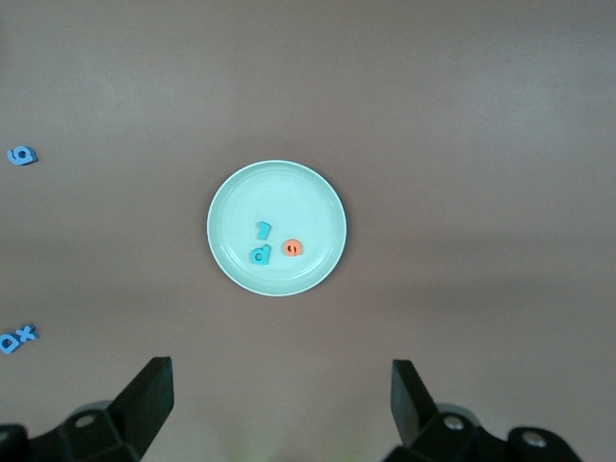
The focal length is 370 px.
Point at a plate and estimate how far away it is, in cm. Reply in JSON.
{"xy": [276, 220], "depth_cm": 54.8}
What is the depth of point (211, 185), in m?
0.543
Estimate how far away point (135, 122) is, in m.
0.524
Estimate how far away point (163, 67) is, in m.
0.508
